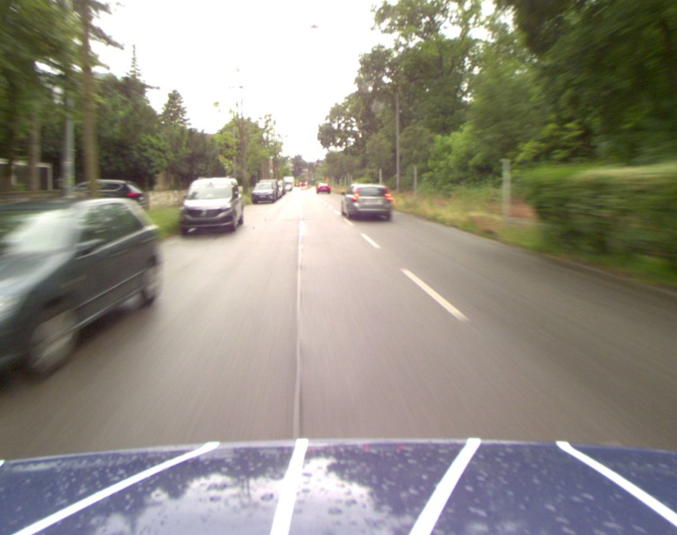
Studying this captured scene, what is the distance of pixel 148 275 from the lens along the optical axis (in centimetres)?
653

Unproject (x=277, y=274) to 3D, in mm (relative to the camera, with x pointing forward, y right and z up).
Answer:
(9287, -1145, -104)

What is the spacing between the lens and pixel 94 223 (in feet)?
17.5

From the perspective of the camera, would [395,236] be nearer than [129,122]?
Yes

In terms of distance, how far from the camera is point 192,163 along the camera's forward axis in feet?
112

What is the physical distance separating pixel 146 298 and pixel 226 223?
963 cm

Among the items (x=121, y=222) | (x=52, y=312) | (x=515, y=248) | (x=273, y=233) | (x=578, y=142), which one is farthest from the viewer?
(x=578, y=142)

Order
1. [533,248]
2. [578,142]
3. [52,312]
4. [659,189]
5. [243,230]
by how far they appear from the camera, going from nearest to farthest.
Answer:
[52,312]
[659,189]
[533,248]
[243,230]
[578,142]

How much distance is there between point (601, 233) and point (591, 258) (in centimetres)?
126

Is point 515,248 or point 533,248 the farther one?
point 515,248

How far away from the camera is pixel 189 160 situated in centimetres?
3383

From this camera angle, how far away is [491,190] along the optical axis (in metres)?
27.3

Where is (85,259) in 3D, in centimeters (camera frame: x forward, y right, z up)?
(563, -289, 8)

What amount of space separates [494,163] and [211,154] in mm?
18645

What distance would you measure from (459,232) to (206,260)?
8.79 meters

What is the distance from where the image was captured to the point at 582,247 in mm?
10791

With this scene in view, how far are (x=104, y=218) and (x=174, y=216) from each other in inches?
433

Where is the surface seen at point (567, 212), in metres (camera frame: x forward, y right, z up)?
(9.90, 4.27, 1.08)

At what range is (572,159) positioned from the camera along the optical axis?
2895 cm

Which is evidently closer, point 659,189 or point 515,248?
point 659,189

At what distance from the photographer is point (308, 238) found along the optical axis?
579 inches

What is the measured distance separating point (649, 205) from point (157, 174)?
80.5 feet

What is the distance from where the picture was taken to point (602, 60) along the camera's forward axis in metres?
17.1
